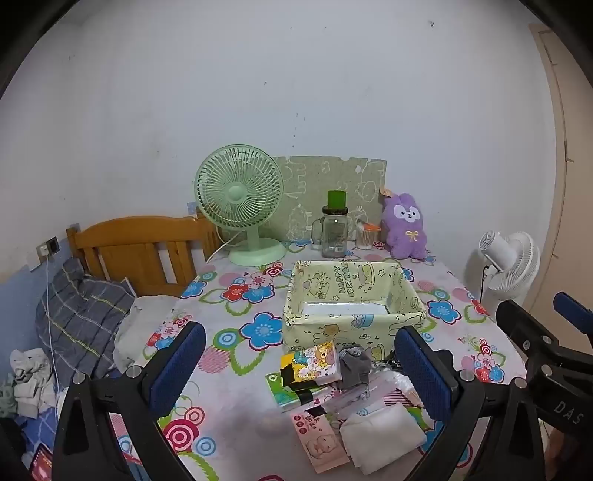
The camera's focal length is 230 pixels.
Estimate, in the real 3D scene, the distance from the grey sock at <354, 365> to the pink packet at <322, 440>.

I get 10.4 centimeters.

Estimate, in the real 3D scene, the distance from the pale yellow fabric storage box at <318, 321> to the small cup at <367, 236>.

I get 47.5 centimeters.

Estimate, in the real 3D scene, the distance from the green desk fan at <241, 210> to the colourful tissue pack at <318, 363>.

I get 39.3 centimeters.

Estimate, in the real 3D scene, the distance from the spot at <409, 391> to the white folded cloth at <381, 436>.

I get 8.7 centimeters.

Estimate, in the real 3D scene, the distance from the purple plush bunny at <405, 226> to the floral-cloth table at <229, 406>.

I get 63.7 centimeters.

